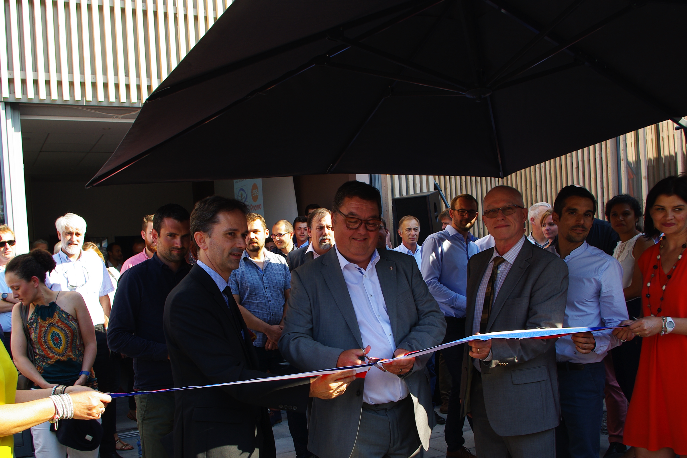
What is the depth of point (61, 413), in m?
1.472
